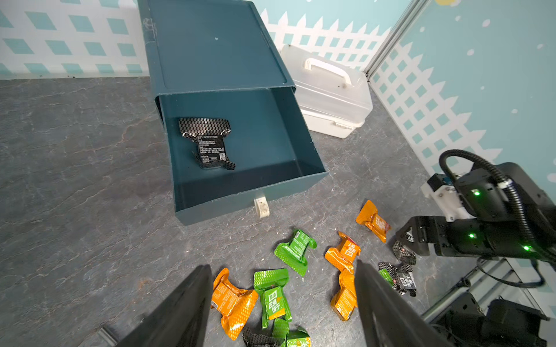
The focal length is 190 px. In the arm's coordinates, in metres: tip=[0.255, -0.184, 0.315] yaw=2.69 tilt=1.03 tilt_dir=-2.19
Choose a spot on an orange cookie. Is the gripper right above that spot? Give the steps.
Orange cookie: pixel (232, 300)
Spot straight below the gripper: (235, 288)
Error right in the picture ~ -0.003 m
Error up in the picture ~ -0.016 m
Picture right, in the arm's axes = (cos(yaw), sin(yaw)) = (cos(2.69), sin(2.69)) = (-0.900, 0.436)
Picture up, in the arm's axes = (-sin(yaw), cos(yaw)) = (-0.436, -0.900)
Move = error right * picture right + error up * picture up = -0.003 * (-0.900, 0.436) + (-0.016) * (-0.436, -0.900) = (0.010, 0.013) m
Target = tip + move = (0.255, -0.184) + (0.010, 0.013) = (0.265, -0.171) m
Length of the move = sqrt(0.010**2 + 0.013**2) = 0.016 m
Lined up (within 0.02 m)? 0.016 < 0.02, so yes
